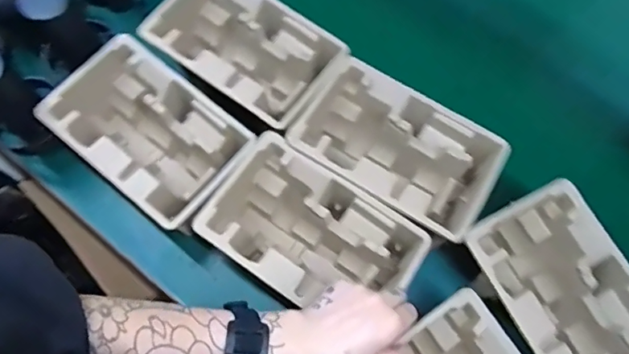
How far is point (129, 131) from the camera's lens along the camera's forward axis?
2.426 ft

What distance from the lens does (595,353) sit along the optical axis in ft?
1.846

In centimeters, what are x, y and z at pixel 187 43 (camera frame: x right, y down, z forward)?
(-18.0, -18.8, 71.2)

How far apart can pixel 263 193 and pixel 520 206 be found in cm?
30.5

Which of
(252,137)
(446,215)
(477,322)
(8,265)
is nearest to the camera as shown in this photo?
(8,265)

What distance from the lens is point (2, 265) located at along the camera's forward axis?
0.316 meters

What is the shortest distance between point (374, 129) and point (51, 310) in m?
0.424

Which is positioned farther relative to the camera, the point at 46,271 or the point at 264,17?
the point at 264,17

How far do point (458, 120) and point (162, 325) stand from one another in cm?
40.3

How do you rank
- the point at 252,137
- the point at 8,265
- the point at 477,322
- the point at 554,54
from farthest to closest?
1. the point at 554,54
2. the point at 252,137
3. the point at 477,322
4. the point at 8,265

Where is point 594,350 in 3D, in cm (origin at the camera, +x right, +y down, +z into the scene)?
(31.3, 19.3, 56.3)

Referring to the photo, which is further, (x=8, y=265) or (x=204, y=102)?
(x=204, y=102)

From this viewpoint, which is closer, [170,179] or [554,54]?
[170,179]

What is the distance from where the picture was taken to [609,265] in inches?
21.88

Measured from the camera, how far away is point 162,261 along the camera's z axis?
668 millimetres

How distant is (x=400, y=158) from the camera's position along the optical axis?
0.646 metres

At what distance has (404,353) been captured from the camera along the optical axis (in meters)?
0.612

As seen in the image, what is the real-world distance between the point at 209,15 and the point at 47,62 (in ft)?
0.709

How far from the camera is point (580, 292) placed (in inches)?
22.62

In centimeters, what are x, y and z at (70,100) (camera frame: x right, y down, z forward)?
(-30.1, -9.4, 62.3)

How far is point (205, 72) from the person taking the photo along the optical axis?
61.3 cm

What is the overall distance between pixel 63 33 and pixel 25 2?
12.8 cm

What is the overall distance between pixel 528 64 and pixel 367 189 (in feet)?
1.824
